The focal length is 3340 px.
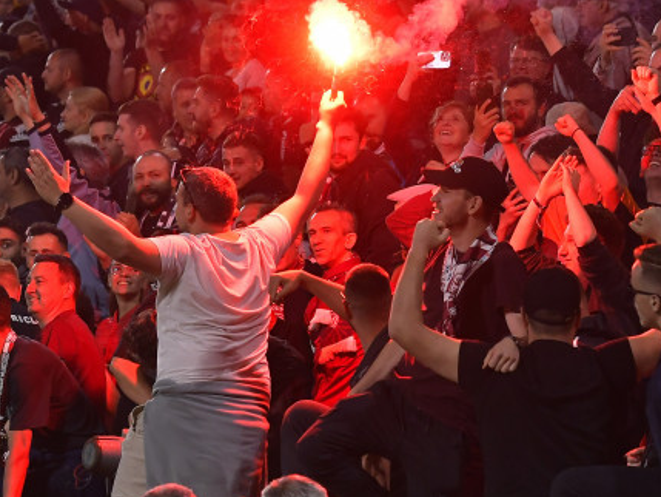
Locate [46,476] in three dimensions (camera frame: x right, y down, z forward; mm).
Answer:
(-1306, 1047, 15367)

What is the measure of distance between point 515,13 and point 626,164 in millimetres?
3493

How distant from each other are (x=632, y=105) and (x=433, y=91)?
4.23 m

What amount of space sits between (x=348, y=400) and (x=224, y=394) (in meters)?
0.50

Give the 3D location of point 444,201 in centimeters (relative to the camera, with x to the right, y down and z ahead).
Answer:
(47, -19, 1369)

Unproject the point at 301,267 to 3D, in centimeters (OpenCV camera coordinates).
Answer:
(-15, 10, 1682)

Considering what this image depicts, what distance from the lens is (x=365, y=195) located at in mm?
18327

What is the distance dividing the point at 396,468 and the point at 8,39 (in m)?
13.6

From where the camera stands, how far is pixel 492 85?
63.7ft

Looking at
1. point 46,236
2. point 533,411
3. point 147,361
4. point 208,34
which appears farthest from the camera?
point 208,34

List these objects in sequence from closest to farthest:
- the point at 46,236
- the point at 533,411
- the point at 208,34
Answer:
the point at 533,411
the point at 46,236
the point at 208,34

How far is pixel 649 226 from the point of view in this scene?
1322cm

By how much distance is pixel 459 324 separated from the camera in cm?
1363

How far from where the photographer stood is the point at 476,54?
20311 millimetres

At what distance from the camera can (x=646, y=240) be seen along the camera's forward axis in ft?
53.3

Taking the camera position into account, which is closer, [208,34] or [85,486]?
[85,486]

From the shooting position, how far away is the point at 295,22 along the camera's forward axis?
71.4 ft

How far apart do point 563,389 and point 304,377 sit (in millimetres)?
3519

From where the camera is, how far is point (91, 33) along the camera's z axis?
2605 centimetres

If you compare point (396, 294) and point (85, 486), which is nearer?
point (396, 294)

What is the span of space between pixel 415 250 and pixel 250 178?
243 inches

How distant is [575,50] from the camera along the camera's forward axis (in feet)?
60.9

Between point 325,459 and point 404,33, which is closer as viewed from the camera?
point 325,459
